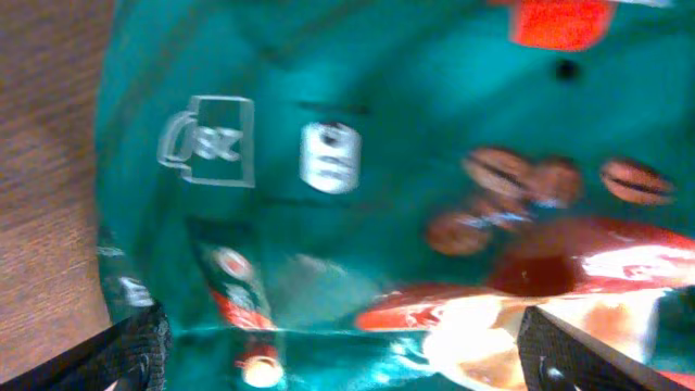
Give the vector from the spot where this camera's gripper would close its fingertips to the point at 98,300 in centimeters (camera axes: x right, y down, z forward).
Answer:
(-9.7, 0.7, 4.3)

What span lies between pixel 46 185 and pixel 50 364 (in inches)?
3.51

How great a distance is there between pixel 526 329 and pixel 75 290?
6.27 inches

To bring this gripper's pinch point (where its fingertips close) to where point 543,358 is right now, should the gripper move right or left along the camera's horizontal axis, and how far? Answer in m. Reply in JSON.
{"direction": "right", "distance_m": 0.047}

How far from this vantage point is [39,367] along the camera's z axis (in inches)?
2.47

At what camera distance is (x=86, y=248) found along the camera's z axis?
132mm

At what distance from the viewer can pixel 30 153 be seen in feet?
0.401

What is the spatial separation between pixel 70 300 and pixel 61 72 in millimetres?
86

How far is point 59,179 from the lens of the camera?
125 millimetres

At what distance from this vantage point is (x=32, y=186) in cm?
12.5

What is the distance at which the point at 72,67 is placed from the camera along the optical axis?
11.6 cm

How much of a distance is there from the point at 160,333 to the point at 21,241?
0.084 metres

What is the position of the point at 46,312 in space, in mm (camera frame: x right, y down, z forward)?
(-118, 47, 138)

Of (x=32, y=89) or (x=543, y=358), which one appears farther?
(x=32, y=89)

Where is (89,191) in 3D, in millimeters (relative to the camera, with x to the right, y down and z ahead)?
(-93, -1, 127)

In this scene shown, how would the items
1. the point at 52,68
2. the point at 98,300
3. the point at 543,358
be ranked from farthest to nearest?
1. the point at 98,300
2. the point at 52,68
3. the point at 543,358

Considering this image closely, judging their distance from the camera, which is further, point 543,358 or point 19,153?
point 19,153

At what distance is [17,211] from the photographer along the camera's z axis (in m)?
0.127

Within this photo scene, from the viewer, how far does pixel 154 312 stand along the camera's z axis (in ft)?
0.294

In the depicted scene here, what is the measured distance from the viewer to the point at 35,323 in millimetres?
138

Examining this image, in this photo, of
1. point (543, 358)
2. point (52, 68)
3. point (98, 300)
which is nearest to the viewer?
point (543, 358)

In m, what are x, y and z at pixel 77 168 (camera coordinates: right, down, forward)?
(-0.095, -0.009, 0.125)

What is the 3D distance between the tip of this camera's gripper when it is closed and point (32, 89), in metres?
0.128
